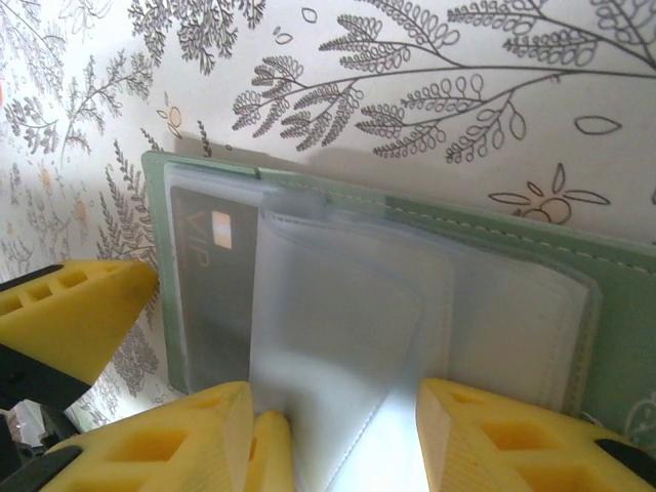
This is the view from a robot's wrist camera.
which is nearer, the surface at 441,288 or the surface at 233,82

the surface at 441,288

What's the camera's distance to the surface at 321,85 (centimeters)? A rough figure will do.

approx. 10 centimeters

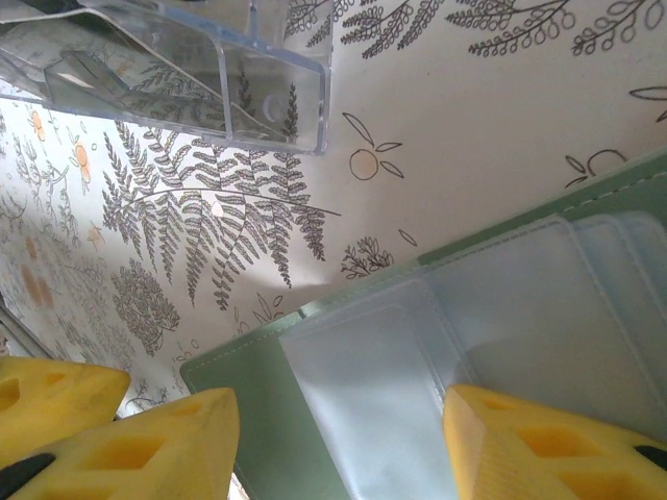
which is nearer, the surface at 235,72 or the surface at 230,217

the surface at 235,72

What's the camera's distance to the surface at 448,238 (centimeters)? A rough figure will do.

approx. 9 centimeters

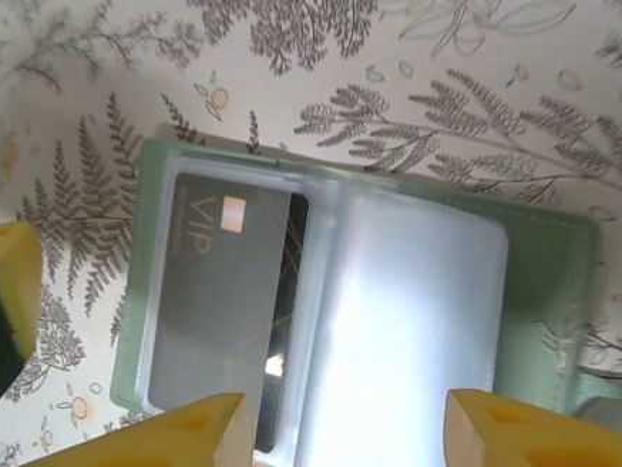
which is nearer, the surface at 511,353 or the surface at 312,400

the surface at 511,353

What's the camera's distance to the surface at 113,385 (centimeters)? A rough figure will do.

approx. 22 centimeters

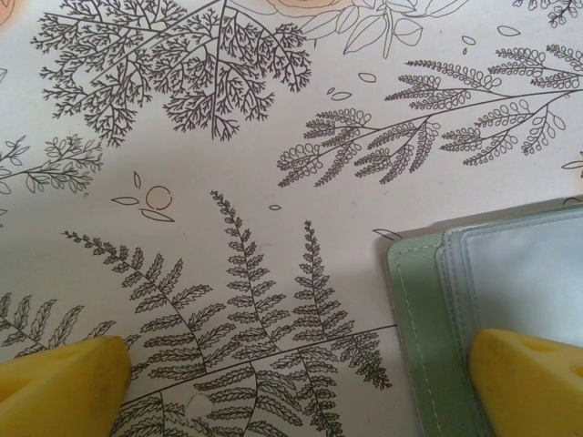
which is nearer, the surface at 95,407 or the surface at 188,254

the surface at 95,407

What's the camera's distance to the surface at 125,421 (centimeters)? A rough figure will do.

approx. 9 centimeters

